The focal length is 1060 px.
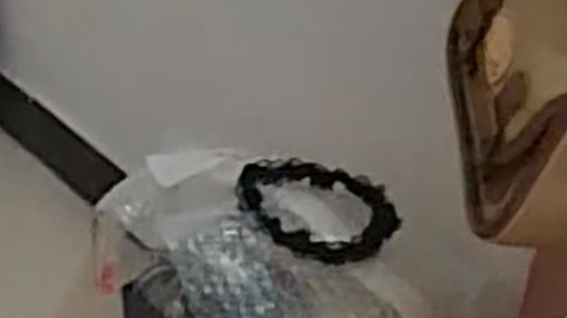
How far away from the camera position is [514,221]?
0.615 metres

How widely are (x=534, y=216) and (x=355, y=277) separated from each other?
7.83 inches

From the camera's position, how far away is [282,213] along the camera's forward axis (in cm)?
79.3

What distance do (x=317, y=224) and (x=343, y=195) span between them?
0.055 metres

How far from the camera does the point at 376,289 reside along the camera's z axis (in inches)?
30.49

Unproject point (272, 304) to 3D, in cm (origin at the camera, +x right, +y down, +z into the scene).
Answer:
(-0.8, 10.3, 76.4)

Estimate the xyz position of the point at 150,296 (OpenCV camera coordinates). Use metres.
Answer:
(-0.103, 0.106, 0.836)

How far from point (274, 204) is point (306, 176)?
44 mm

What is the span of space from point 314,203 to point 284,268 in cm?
6.7

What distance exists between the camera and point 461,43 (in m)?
0.695

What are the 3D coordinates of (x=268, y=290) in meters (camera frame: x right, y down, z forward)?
(-0.011, 0.095, 0.769)

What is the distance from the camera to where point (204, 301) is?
762 mm

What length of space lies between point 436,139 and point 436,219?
0.086 m

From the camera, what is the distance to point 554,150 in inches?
22.70

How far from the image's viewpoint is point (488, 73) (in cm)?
64.2

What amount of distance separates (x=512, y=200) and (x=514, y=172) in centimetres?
1.6

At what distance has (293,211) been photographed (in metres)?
0.806

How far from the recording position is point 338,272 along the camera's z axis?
780 mm
